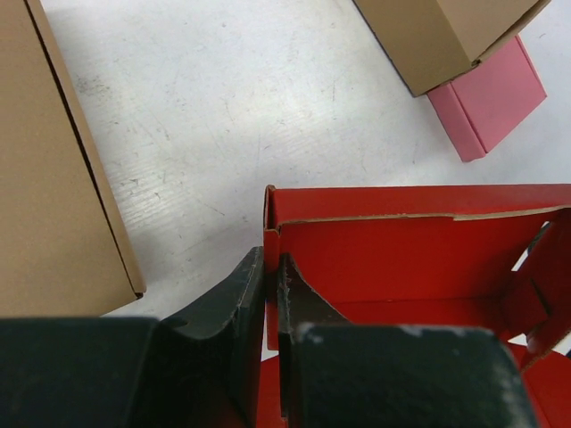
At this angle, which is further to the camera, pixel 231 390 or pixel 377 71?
pixel 377 71

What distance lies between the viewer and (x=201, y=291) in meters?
0.25

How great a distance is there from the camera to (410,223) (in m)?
0.15

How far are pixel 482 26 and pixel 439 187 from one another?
23.4cm

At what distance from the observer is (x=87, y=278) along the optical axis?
0.17 metres

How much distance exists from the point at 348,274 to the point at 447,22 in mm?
228

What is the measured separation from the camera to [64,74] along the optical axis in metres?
0.17

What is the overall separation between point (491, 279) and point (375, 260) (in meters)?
0.07

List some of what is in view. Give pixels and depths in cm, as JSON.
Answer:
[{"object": "red wall", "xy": [401, 264], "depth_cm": 17.0}]

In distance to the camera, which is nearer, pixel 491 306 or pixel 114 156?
pixel 491 306

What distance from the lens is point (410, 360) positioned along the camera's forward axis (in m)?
0.03

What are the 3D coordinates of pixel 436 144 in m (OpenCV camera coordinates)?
(0.151, -0.072, 0.345)

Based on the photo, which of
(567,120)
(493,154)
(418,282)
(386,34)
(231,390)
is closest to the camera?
(231,390)

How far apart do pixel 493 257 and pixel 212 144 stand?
0.630ft

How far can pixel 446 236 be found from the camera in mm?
160

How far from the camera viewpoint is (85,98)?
226mm

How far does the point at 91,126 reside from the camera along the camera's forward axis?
8.92 inches

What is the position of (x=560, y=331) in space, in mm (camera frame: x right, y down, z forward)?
(125, 51, 156)
